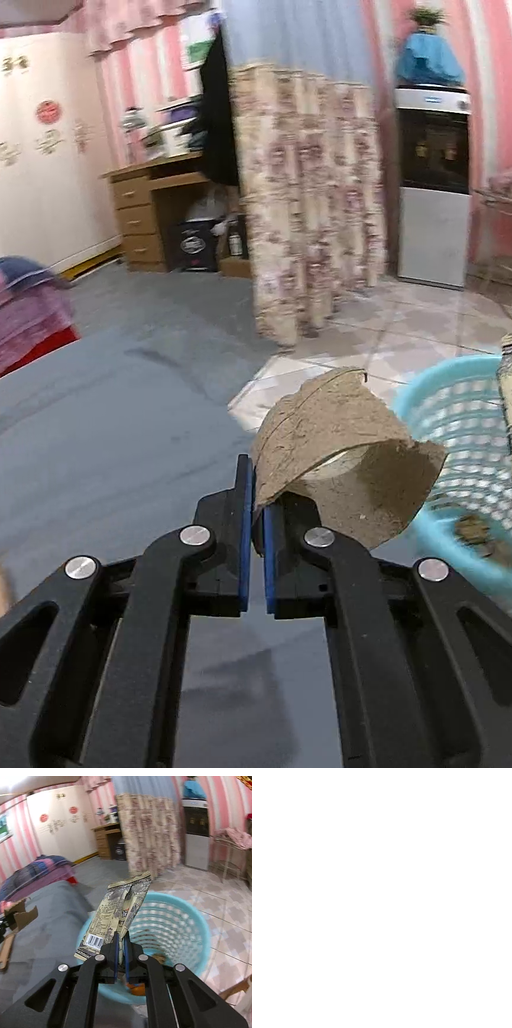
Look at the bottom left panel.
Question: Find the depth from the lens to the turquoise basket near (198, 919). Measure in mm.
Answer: ~213 millimeters

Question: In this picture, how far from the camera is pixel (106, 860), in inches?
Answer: ~93.5 inches

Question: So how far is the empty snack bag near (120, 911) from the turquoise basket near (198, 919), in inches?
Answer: ~6.9 inches

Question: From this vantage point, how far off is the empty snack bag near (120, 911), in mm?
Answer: ~137 millimeters

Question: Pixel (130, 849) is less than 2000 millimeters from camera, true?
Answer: yes

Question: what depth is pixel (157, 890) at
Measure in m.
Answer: ~1.190 meters

